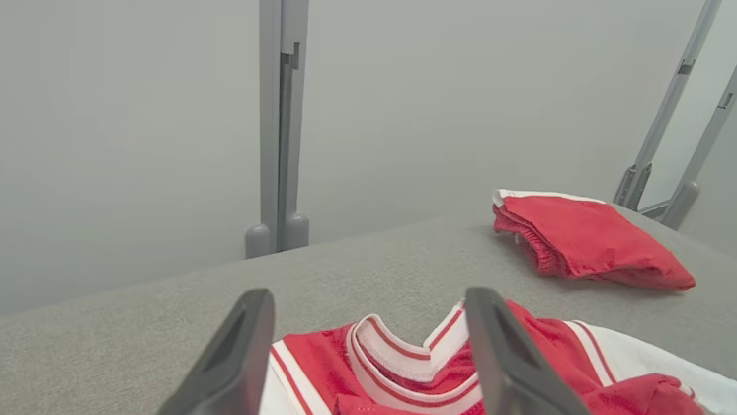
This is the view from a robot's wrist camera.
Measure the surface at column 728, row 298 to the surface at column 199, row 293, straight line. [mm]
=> roughly 520 millimetres
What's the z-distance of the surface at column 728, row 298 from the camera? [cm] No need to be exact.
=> roughly 48 centimetres
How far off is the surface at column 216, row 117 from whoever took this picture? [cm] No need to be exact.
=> roughly 66 centimetres
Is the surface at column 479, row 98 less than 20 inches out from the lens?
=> no
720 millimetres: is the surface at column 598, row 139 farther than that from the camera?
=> yes
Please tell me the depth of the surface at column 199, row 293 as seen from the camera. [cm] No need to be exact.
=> roughly 40 centimetres
